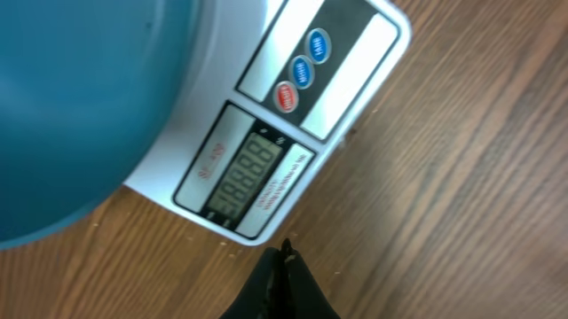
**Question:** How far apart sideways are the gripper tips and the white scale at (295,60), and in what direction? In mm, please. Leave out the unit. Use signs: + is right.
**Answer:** +6

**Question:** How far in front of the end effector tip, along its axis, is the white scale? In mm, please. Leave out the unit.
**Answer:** 76

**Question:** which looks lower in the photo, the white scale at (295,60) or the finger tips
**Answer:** the finger tips

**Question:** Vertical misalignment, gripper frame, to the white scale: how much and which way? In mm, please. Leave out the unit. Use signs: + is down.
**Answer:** -54

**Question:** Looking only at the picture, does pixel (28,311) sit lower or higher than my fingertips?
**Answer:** lower

